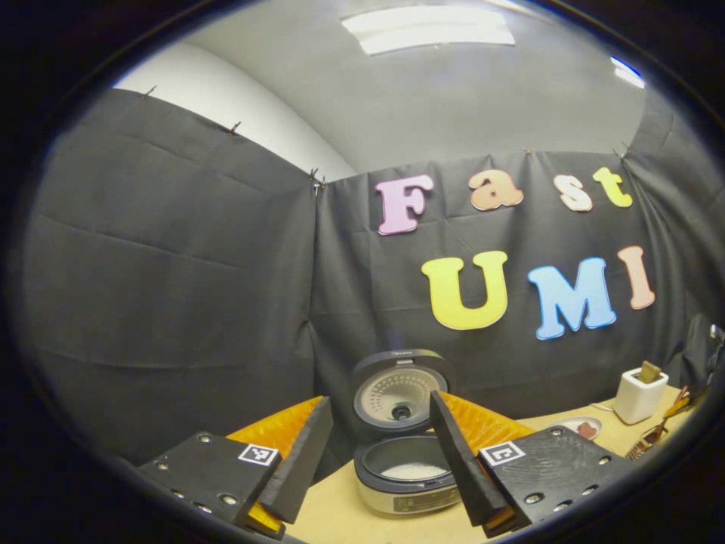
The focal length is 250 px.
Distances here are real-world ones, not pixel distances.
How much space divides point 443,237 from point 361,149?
102.00 inches

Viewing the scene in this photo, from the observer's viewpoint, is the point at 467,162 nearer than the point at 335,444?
No

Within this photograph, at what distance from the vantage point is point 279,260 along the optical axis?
1042 millimetres

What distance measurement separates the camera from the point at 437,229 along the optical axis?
39.26 inches

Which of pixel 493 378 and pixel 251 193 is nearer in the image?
pixel 493 378

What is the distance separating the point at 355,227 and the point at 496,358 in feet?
3.059

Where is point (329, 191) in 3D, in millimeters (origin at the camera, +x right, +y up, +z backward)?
(-205, 550, -1376)

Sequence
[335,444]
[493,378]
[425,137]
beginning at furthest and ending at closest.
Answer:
[425,137]
[335,444]
[493,378]

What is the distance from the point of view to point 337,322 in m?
1.036

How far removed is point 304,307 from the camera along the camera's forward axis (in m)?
1.090

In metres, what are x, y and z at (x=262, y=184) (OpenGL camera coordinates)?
(-0.500, 0.483, -1.046)

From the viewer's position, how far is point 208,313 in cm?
68.4

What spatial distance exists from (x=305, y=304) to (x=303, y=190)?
77.4cm

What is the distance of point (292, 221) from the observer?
119.1 cm

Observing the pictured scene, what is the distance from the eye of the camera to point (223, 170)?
32.69 inches

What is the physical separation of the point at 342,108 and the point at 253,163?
2124 mm

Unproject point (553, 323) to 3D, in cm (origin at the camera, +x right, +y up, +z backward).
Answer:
(69.1, -21.7, -66.0)

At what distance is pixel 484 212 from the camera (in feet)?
3.031

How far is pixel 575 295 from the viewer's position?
638 mm

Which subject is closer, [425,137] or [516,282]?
[516,282]

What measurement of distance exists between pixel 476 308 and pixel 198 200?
1.144 metres

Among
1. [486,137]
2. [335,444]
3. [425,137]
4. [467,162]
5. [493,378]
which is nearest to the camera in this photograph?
[493,378]

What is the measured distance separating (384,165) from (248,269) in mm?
2807
